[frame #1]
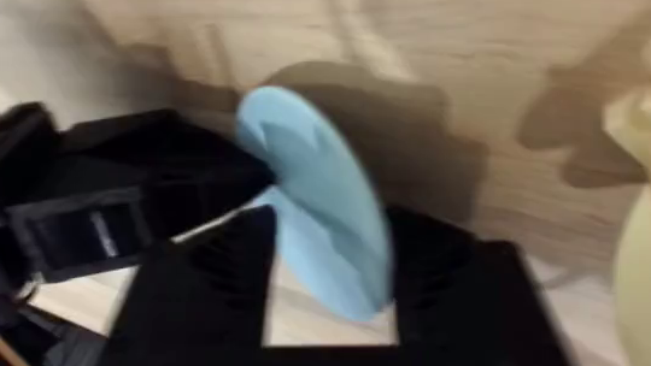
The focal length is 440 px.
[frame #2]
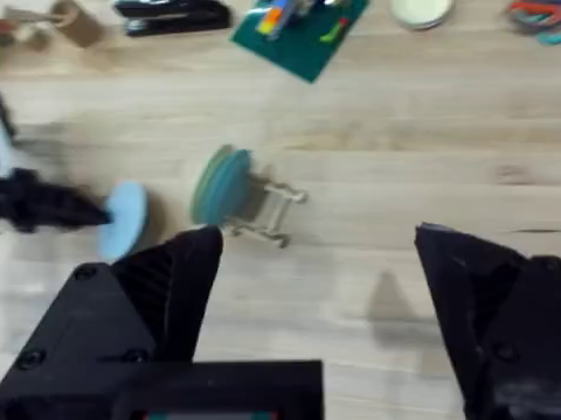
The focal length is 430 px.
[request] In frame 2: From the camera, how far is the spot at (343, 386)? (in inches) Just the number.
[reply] 20.4
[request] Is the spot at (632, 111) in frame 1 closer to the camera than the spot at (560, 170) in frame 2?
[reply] yes
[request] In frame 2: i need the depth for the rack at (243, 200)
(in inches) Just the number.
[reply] 23.3
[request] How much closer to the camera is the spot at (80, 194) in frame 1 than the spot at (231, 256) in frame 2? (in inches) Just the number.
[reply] 17.0
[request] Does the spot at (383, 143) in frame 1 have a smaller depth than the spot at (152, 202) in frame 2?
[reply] yes
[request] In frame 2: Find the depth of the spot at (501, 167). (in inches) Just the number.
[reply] 20.6
